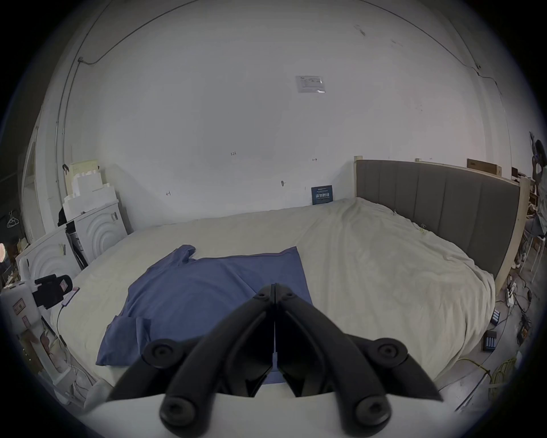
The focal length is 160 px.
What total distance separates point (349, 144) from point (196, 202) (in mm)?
1346

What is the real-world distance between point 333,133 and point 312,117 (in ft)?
0.669

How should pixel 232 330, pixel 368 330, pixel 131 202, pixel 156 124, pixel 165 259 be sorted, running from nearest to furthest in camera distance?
1. pixel 232 330
2. pixel 368 330
3. pixel 165 259
4. pixel 156 124
5. pixel 131 202

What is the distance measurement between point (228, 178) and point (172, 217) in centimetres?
63.4

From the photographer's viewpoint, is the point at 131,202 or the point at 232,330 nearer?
the point at 232,330

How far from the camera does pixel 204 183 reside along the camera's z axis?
1200mm

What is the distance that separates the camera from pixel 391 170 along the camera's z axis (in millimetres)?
687

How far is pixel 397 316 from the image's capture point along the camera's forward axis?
254mm

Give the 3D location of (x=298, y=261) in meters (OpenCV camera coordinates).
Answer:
(0.085, 0.142, 0.532)

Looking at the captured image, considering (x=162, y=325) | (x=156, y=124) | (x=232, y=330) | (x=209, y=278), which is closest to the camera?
(x=232, y=330)

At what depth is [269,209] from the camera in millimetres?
1287

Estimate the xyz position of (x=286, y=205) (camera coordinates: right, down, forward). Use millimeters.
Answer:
(102, -113, 1282)

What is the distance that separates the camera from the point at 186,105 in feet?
3.202

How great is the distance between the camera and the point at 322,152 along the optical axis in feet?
3.786

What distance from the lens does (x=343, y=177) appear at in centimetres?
121.8

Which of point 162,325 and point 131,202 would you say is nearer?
point 162,325

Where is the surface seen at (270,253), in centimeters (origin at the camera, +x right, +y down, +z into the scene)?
(-1.2, 12.8, 59.9)

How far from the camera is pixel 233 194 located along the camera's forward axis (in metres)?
1.238

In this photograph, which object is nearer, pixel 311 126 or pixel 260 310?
pixel 260 310

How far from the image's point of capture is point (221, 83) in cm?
93.6

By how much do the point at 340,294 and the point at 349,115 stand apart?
132.0 centimetres

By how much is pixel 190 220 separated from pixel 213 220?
1.046ft

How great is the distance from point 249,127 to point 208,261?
3.246 ft
